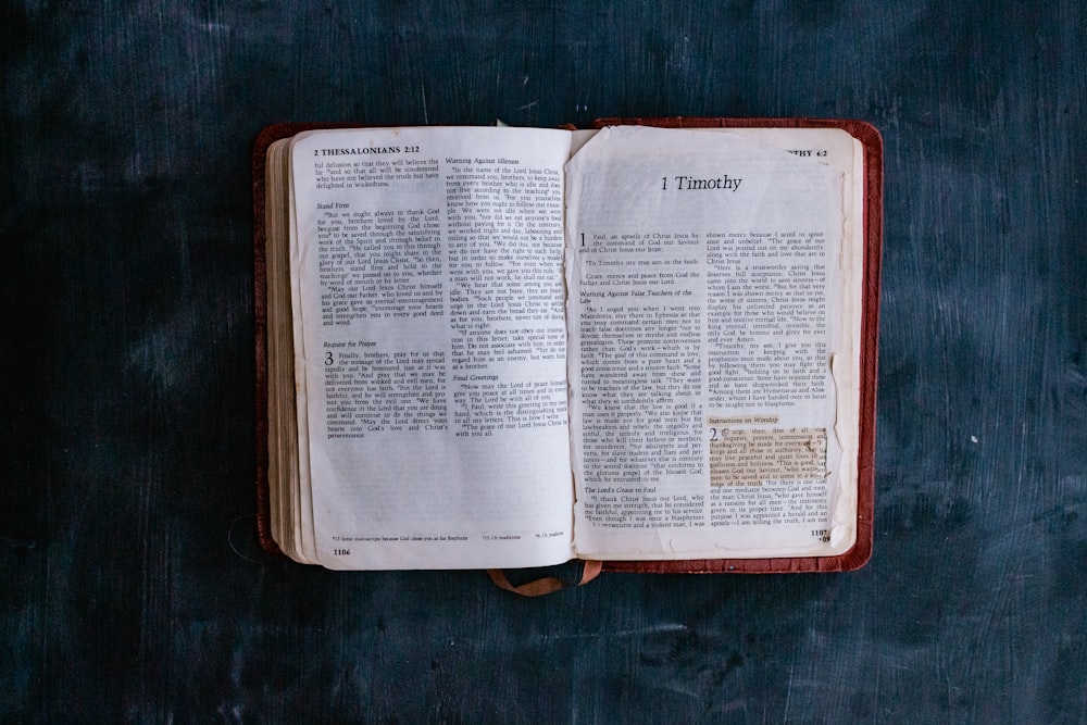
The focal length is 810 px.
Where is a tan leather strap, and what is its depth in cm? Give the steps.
Position in the image: (542, 582)
Edges: (495, 585), (599, 572)
Size in pixels = sqrt((599 - 495)**2 + (585 - 572)**2) = 105 px
Physical size ~ 5.3 cm
Distance from the camera = focal length * physical size / size in pixels = 810 * 5.3 / 105 = 40.9 cm
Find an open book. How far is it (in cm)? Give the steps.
Position in the image: (567, 346)
Edges: (259, 346), (872, 341)
Size in pixels = sqrt((872 - 259)**2 + (346 - 341)**2) = 613 px
Physical size ~ 29.5 cm
Distance from the camera = focal length * physical size / size in pixels = 810 * 29.5 / 613 = 39.0 cm
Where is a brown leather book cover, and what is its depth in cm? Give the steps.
Position in the image: (865, 352)
Edges: (257, 326), (874, 365)
Size in pixels = sqrt((874 - 257)**2 + (365 - 326)**2) = 618 px
Physical size ~ 30.4 cm
Distance from the camera = focal length * physical size / size in pixels = 810 * 30.4 / 618 = 39.8 cm
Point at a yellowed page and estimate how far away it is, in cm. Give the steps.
Position in the image: (435, 346)
Edges: (422, 130), (445, 567)
Size in pixels = sqrt((445 - 422)**2 + (567 - 130)**2) = 438 px
Physical size ~ 20.9 cm
Distance from the camera = focal length * physical size / size in pixels = 810 * 20.9 / 438 = 38.7 cm
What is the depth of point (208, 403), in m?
0.40
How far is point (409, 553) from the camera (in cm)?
39.5
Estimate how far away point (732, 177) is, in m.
0.39
